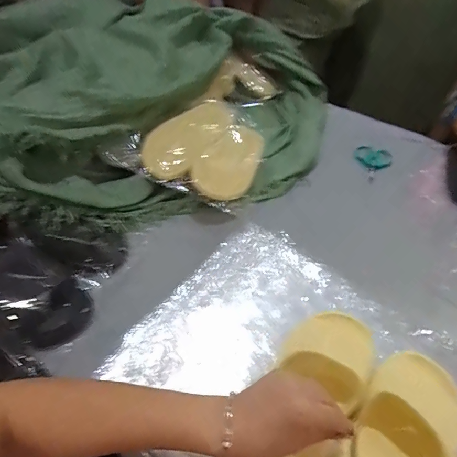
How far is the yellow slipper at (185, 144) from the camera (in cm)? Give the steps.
Opposite edges: (219, 101), (151, 175)
Physical size parallel to the image plane ≈ 19.3 cm
Size in the image = sqrt((219 - 151)^2 + (175 - 101)^2) = 100 px
Focal length ≈ 340 px
Depth = focal length * physical size / size in the image = 340 * 19.3 / 100 = 65.6 cm
